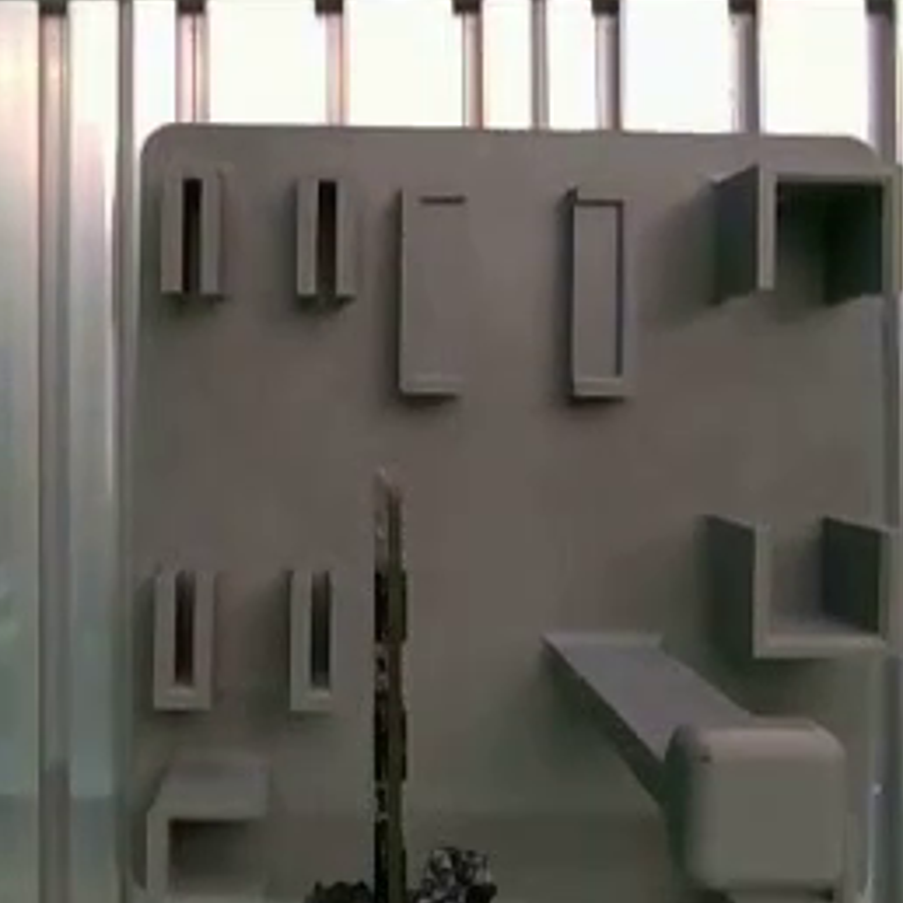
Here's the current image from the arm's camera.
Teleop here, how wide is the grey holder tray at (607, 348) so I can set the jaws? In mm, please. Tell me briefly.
About 201 mm across.

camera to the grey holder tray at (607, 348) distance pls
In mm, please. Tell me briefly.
Depth: 380 mm.

